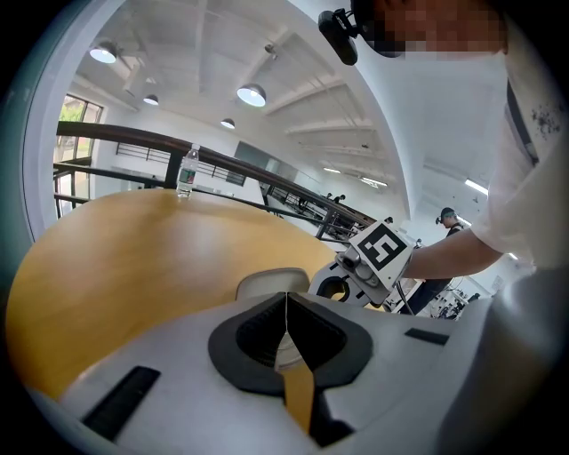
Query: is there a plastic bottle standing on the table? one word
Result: Yes
Query: At what distance from the camera does the spot at pixel (287, 147) appear? Use cm.
Result: 586.9cm
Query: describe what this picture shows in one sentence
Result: A fisheye view over a gripper's dark jaws shows a rounded wooden table with a clear bottle on it, a person's arm at a second device with a black-and-white marker, and a bright white room with hanging lamps behind a railing.
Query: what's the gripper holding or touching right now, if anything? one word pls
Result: Nothing
Query: The spot at pixel (211, 238) is less than 74cm from camera, true?
Result: yes
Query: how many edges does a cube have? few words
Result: 12 edges
Query: Depth to the spot at pixel (223, 160), please. Use cm.
Result: 62.6cm
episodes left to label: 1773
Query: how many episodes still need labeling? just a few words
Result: 1773 episodes
